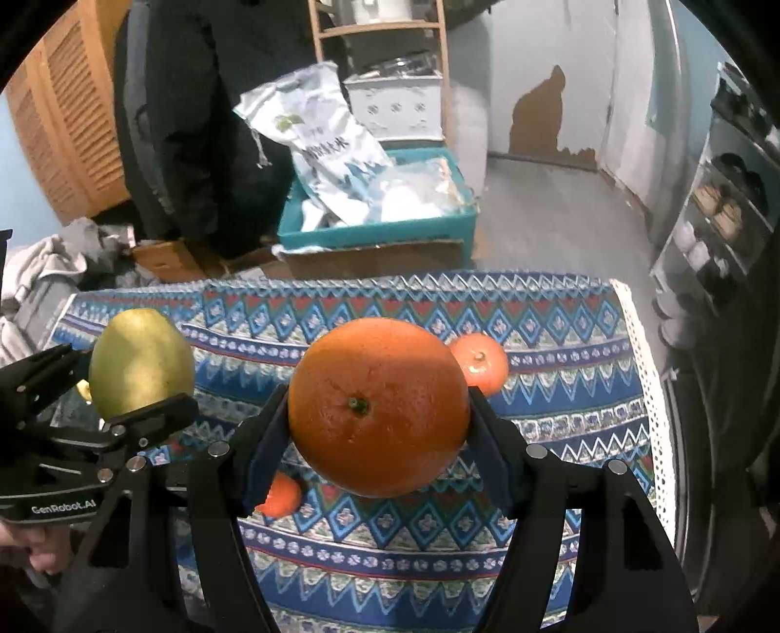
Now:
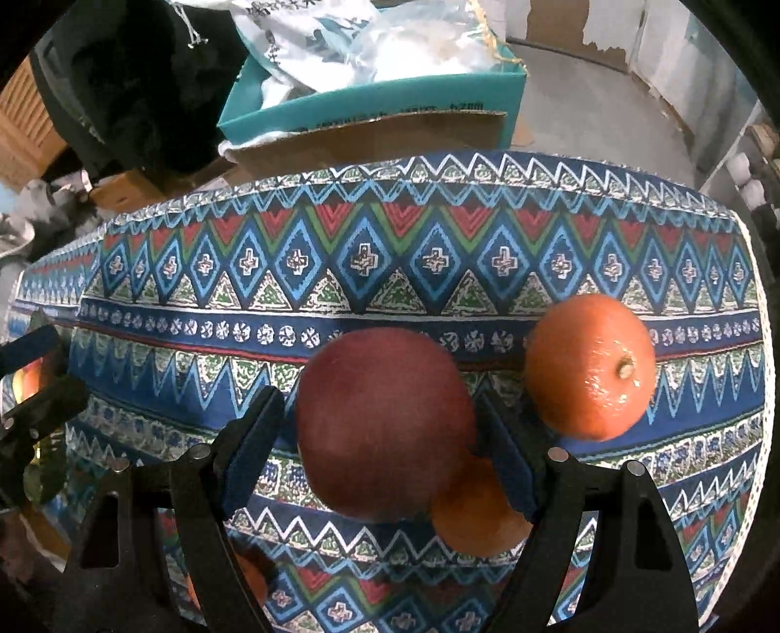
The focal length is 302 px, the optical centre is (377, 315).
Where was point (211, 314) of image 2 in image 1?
[288, 346]
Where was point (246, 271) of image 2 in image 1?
[312, 326]
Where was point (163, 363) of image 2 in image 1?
[250, 370]
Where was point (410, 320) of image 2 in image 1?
hidden
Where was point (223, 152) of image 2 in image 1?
[276, 252]
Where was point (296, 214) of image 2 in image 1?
[340, 301]
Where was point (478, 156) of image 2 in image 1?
[428, 275]
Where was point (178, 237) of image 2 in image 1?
[266, 302]
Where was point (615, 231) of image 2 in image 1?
[502, 308]
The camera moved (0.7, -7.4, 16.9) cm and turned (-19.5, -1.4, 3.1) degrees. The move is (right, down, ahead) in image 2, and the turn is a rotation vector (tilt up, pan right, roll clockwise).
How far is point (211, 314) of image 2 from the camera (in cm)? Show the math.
In image 1: (288, 346)
Lens distortion: too large to triangulate
Estimated depth ≈ 16.9 cm
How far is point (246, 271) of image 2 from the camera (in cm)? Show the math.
In image 1: (312, 326)
Lens distortion: too large to triangulate
Estimated depth ≈ 16.5 cm
